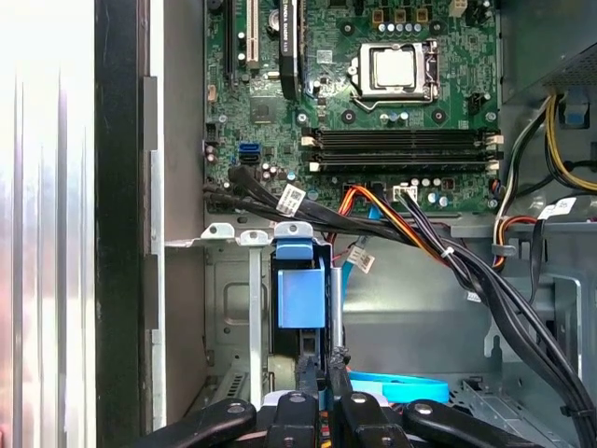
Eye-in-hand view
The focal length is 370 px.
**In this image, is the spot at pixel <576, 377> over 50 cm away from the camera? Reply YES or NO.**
NO

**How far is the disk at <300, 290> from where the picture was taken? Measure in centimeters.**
16.7 cm

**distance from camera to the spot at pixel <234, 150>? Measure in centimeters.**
30.8 cm

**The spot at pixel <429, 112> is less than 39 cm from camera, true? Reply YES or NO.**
YES

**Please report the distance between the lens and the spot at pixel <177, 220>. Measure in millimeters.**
237 mm

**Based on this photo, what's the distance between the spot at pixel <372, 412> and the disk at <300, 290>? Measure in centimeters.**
7.1 cm

